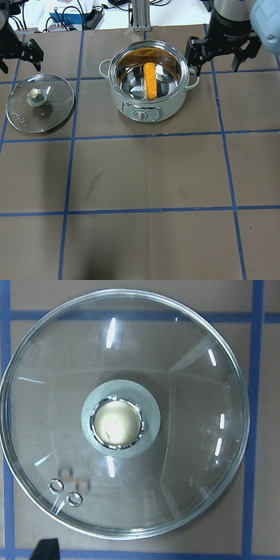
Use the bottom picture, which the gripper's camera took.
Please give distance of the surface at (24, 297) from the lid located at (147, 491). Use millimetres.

About 216 mm

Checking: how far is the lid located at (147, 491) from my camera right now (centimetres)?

About 35.5 cm

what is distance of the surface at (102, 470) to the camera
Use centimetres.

About 35.0 cm

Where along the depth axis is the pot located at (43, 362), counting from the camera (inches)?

About 13.4 in

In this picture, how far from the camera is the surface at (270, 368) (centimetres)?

About 34.5 cm

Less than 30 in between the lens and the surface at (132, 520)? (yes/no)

Yes

